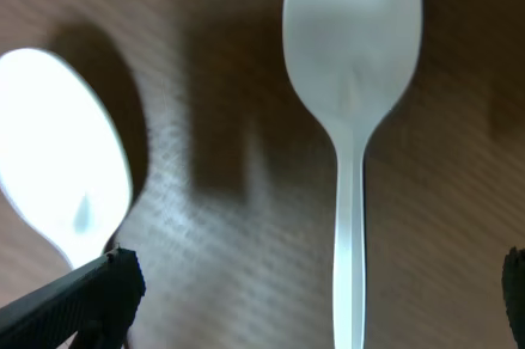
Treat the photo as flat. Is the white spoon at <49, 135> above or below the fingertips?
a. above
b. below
a
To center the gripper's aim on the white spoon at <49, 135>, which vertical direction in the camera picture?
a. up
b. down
a
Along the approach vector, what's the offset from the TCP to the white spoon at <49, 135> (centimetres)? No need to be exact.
3 cm
